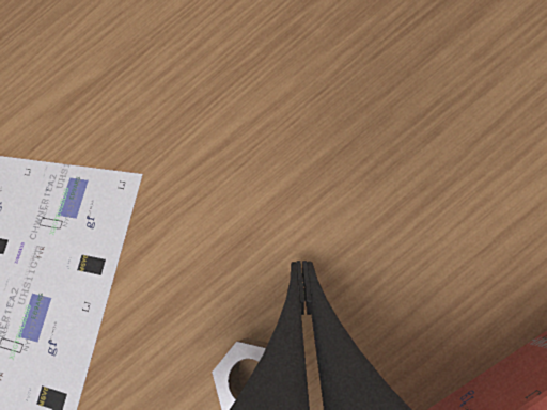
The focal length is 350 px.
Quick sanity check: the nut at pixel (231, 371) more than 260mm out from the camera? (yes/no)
no
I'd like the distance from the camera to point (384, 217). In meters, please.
0.148m
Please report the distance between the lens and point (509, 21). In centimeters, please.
15.8cm
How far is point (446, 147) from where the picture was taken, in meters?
0.150m
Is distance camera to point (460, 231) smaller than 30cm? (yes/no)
yes
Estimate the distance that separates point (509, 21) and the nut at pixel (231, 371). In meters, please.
0.194m
